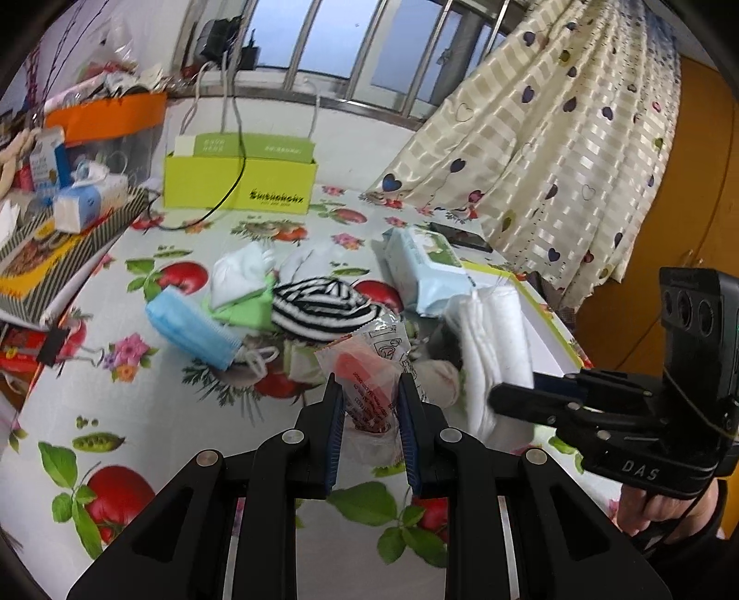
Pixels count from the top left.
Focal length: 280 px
Query: The green cloth at pixel column 244, row 311 or the striped black-and-white cloth at pixel column 323, row 306, farther from camera?
Result: green cloth
Query: The yellow-green box at pixel column 244, row 185 or the blue mask pack at pixel column 186, row 325, farther from camera?
Result: yellow-green box
Query: The spot at column 195, row 416 or the white cloth at pixel column 240, row 274, farther from camera?
Result: white cloth at pixel column 240, row 274
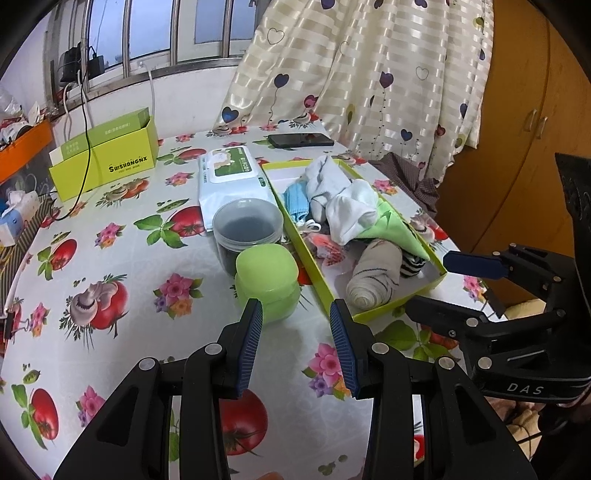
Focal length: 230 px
Query: The spot at column 419, row 353 or the blue face mask at pixel column 296, row 199, farther from camera?
Result: blue face mask at pixel column 296, row 199
Query: The rolled beige sock at pixel column 375, row 275 or the light green cloth at pixel column 397, row 231, farther from camera?
Result: light green cloth
Query: The green lidded jar at pixel column 267, row 281 or the phone at pixel column 300, row 139, farther from camera?
Result: phone
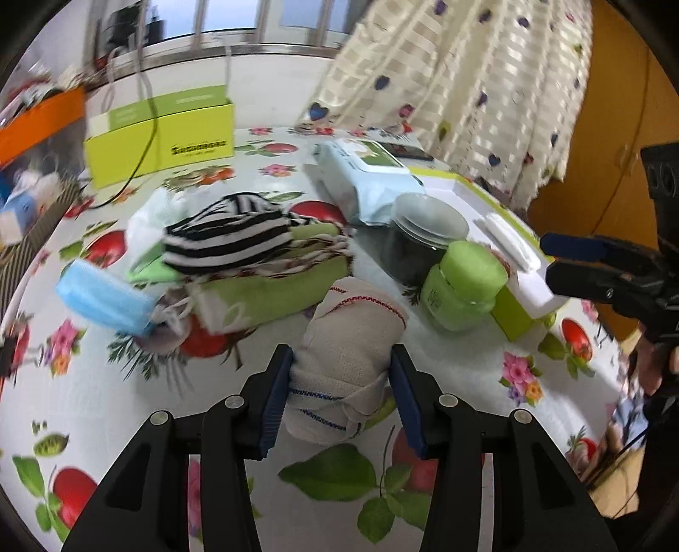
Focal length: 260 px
Query: The spot at column 227, row 496 or the beige cloth roll at pixel column 348, row 361, farther from camera?
Result: beige cloth roll at pixel column 348, row 361
Query: The spot at column 458, row 98 or the spot at column 188, row 142, farther from camera?
Result: spot at column 458, row 98
Query: The spot at column 392, row 199 or the spot at column 425, row 356, farther from camera?
Result: spot at column 392, row 199
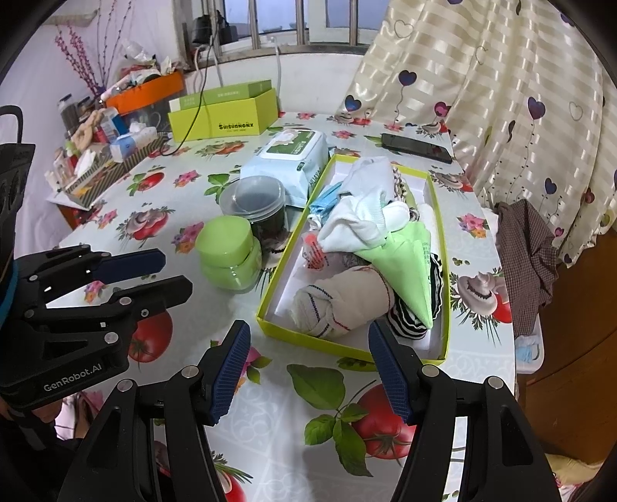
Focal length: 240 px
Query: The spot at column 330, row 308 or the spot at column 500, row 219, farther from camera?
Result: spot at column 500, row 219
Query: The spot at column 455, row 289 or the fruit-print tabletop at pixel column 270, row 390, farther from camera?
Result: spot at column 455, row 289
Query: The spot at column 121, row 195 or the spot at column 283, row 92, farther from camera?
Result: spot at column 283, row 92
